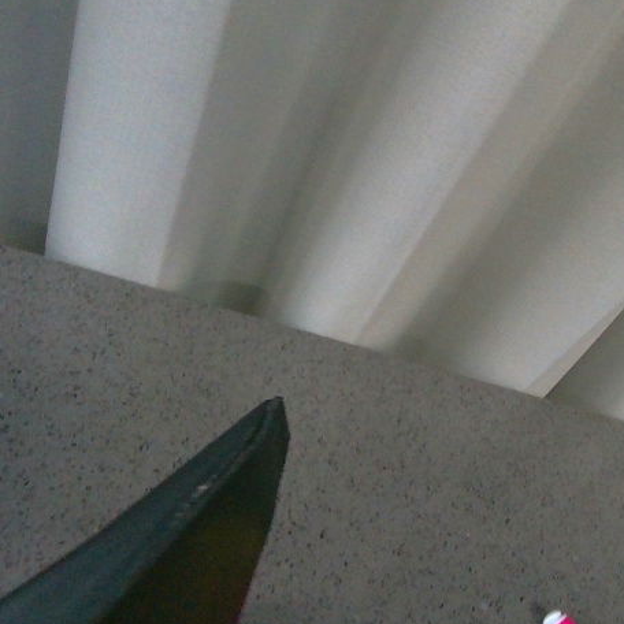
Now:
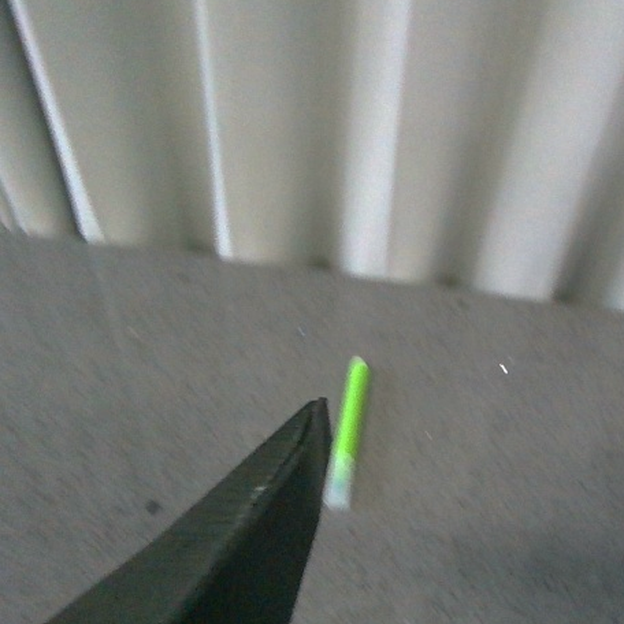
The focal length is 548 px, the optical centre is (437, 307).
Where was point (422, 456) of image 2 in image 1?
out of view
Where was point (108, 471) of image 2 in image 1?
out of view
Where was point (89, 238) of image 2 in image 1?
out of view
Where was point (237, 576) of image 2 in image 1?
on the gripper
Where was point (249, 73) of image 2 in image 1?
out of view
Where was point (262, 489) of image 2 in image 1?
on the gripper
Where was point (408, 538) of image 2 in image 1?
out of view
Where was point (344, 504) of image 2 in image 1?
out of view
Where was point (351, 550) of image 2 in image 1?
out of view
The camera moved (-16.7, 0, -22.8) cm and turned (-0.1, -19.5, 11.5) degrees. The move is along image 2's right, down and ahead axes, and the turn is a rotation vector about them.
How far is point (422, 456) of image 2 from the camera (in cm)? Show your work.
Match in image 1: out of view, so can't triangulate
Depth ≈ 44.1 cm
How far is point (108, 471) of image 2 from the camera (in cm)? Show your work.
Match in image 1: out of view, so can't triangulate
Depth ≈ 38.9 cm
